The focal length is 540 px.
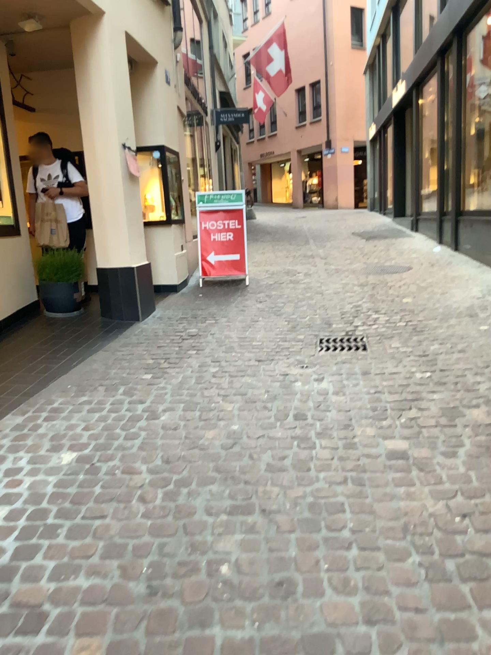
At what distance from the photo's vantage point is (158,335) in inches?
183

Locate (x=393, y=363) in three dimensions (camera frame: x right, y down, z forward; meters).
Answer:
(1.01, 0.29, 3.64)

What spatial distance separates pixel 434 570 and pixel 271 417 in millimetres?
1326

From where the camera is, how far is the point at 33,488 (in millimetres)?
2336

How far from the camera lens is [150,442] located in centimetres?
271

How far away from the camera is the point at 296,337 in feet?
14.5

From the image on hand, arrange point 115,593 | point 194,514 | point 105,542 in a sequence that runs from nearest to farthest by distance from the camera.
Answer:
point 115,593
point 105,542
point 194,514

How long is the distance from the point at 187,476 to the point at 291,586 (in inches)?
31.6

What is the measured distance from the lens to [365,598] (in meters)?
1.64

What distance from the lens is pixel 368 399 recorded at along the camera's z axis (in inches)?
122

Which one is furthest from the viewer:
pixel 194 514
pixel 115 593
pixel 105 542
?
pixel 194 514

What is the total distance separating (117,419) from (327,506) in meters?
1.37

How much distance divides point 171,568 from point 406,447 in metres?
1.26

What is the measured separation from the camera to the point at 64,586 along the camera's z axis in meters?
1.75

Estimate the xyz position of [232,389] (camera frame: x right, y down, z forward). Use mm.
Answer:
(-74, 432, 3385)

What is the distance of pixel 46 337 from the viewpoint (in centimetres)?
459

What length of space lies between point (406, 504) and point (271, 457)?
66 centimetres

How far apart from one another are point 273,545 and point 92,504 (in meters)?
0.79

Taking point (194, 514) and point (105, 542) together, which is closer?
point (105, 542)

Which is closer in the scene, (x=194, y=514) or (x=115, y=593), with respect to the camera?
(x=115, y=593)

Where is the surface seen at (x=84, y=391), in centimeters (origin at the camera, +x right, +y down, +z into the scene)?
(-102, 45, 343)

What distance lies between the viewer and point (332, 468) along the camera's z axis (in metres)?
2.39
